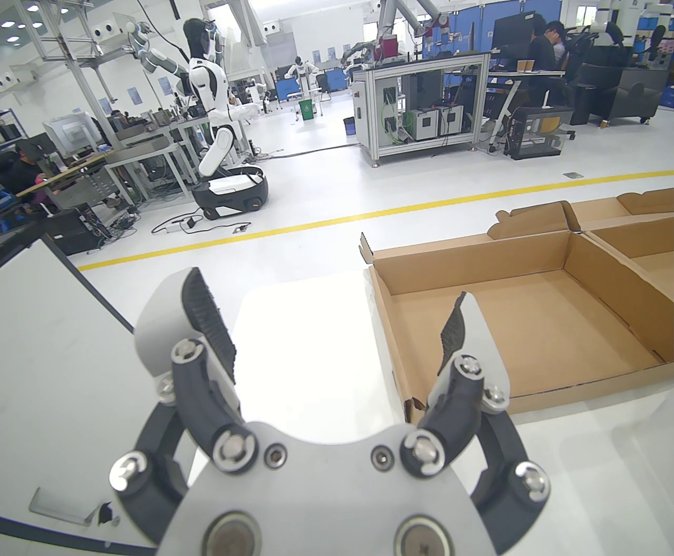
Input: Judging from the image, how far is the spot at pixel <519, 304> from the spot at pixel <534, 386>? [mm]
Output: Estimated: 133 mm.
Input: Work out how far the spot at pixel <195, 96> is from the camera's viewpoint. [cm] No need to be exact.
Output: The camera is 195 cm from the spot at pixel <195, 96>.
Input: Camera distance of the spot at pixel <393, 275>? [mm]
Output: Looks like 403 mm.
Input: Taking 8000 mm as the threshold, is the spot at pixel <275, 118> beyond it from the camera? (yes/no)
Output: No
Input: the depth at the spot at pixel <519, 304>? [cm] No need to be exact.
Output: Somewhere near 36 cm.
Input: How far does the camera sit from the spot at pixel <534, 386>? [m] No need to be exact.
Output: About 0.26 m.
